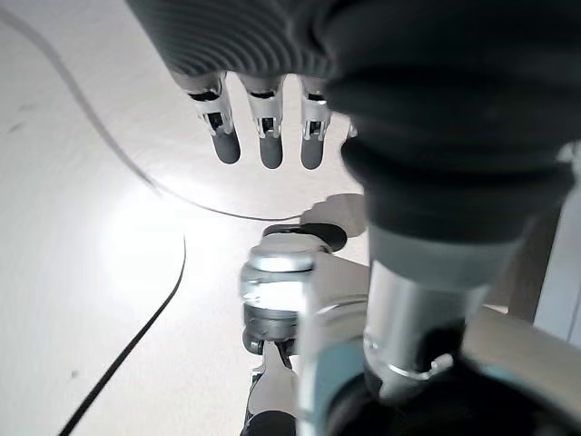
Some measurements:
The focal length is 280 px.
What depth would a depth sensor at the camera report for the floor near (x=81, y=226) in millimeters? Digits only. 649
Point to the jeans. Jeans not found
